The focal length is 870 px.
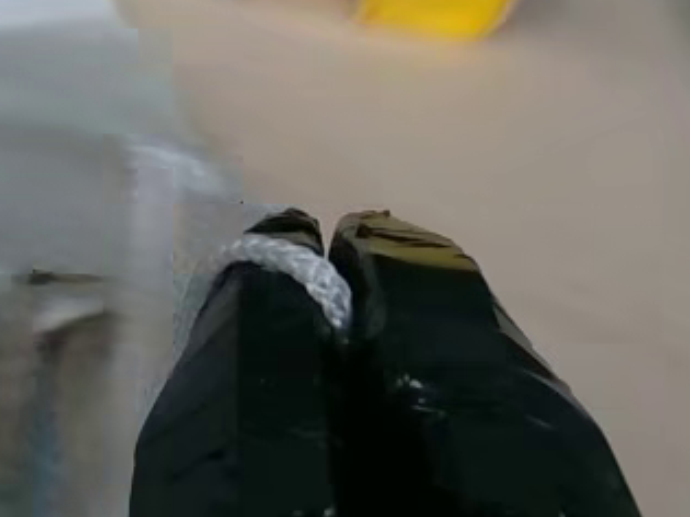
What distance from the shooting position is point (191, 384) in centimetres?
6.5

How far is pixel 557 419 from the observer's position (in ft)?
0.21

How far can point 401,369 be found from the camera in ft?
0.21

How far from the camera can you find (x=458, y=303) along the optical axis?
7.3 cm

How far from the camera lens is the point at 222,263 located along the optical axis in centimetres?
7.8

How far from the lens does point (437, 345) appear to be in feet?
0.22

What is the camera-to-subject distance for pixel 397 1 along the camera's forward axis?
1.037ft

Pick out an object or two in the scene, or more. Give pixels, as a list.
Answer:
- white cord (292,266)

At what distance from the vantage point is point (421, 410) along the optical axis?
0.208 feet
